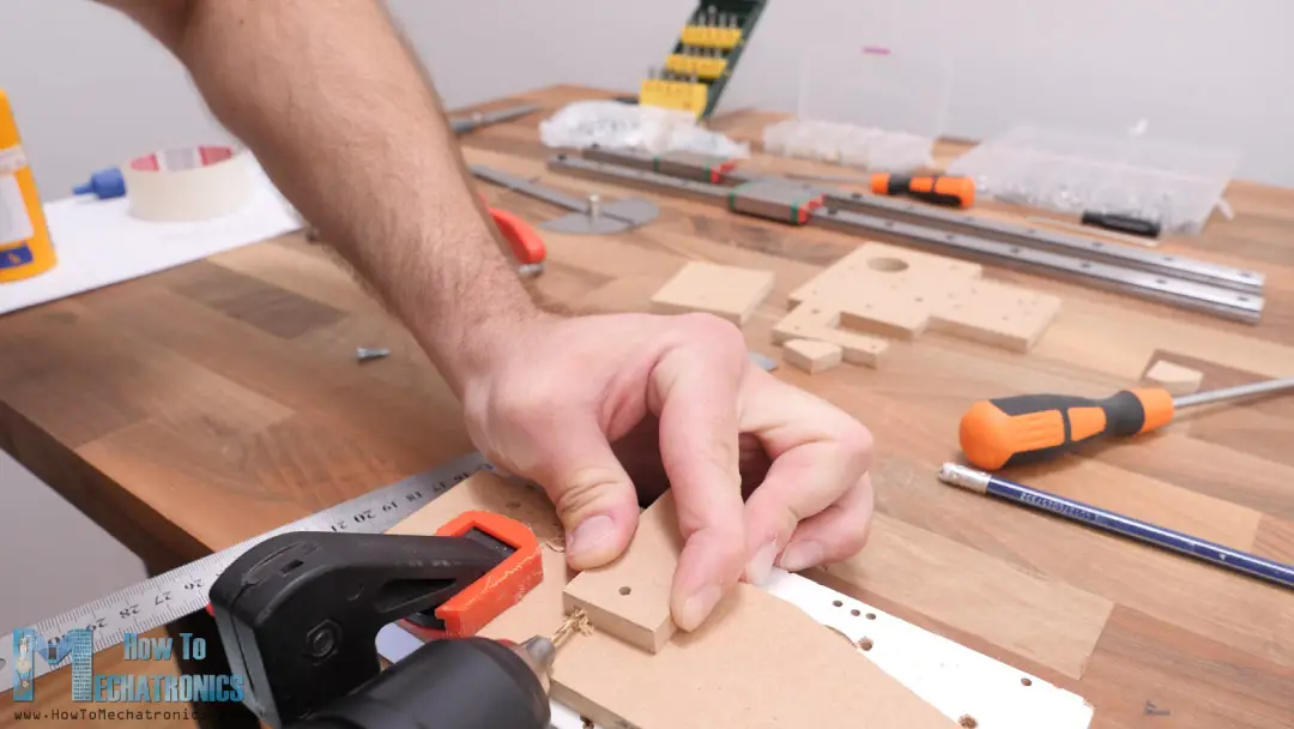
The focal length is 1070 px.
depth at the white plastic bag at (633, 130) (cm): 96.4
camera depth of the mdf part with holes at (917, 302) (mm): 640
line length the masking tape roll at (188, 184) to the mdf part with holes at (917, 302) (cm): 54.2
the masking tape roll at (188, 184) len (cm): 9.6
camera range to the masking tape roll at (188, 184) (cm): 80.5
